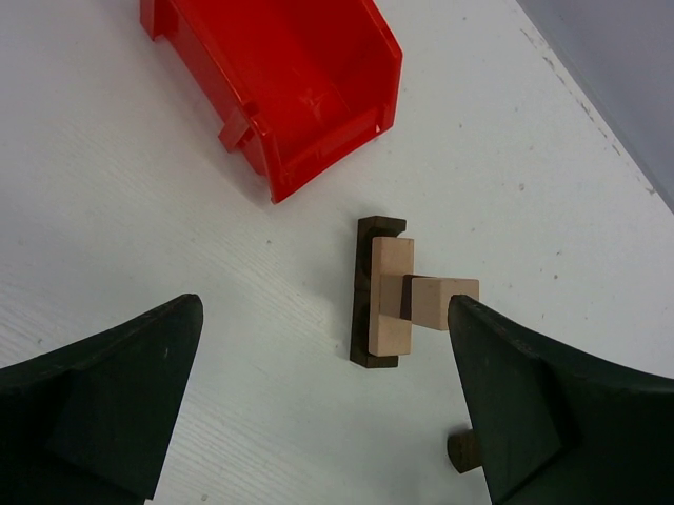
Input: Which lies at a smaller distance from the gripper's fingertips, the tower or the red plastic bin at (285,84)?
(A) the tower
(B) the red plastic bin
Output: (A) the tower
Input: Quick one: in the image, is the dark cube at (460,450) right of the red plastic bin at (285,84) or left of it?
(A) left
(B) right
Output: (B) right
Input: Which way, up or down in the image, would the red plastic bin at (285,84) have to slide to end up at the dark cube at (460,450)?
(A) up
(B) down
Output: (B) down
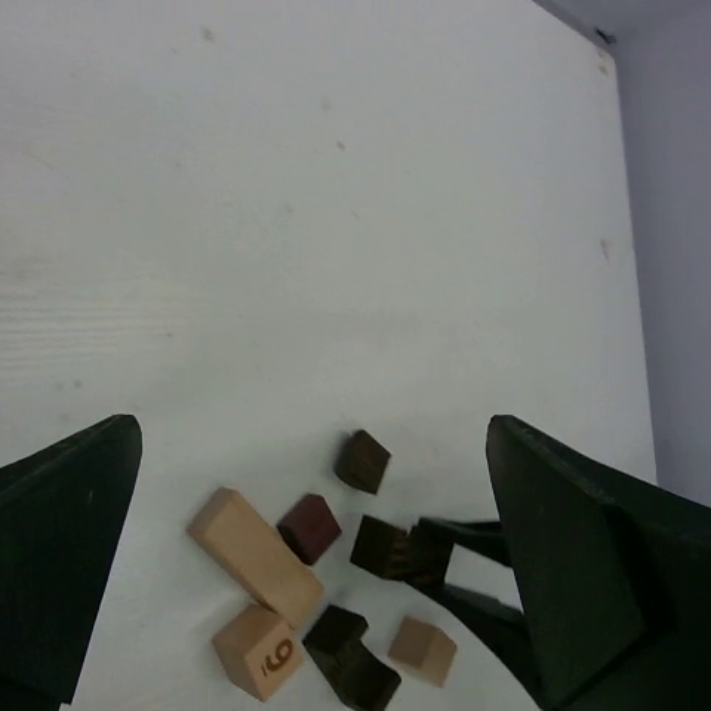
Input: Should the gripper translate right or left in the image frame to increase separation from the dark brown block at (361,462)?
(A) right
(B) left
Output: (B) left
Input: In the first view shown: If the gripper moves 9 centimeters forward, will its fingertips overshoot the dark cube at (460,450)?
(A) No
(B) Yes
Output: (B) Yes
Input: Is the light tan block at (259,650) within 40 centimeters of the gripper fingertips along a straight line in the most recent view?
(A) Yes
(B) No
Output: (A) Yes
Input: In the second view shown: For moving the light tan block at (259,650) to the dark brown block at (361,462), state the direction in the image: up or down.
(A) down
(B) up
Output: (B) up
